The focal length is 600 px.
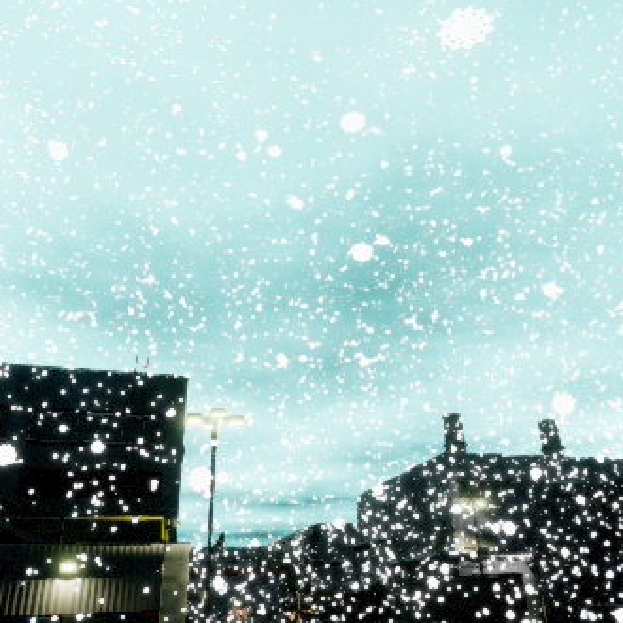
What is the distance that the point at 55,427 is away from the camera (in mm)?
32976

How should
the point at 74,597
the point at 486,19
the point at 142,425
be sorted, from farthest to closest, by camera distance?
the point at 142,425
the point at 74,597
the point at 486,19

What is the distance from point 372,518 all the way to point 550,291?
71.4 m

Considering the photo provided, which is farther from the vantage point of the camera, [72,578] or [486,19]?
[72,578]

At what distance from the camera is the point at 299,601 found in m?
24.0

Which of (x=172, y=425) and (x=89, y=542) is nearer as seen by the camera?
(x=89, y=542)

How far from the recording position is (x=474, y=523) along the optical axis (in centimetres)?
5001

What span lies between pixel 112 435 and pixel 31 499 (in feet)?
16.3

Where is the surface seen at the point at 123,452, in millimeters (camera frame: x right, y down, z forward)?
(-10207, 7764, 33195)

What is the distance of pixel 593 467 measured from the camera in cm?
5951

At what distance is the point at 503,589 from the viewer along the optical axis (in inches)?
1508

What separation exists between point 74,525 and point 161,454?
550 cm

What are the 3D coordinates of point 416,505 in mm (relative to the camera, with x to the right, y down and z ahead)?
(10810, 20004, 61209)

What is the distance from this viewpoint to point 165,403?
3496 cm

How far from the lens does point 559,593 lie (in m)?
53.0

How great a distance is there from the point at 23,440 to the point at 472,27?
34.9m

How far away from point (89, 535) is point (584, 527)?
46.3m

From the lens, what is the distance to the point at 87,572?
2328cm

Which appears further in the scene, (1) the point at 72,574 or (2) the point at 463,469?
(2) the point at 463,469

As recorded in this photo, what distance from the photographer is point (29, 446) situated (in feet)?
105

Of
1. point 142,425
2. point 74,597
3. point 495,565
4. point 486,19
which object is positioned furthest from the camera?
point 495,565

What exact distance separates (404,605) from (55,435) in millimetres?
29385

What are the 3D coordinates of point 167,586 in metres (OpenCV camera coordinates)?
(-5.61, 10.79, 23.58)
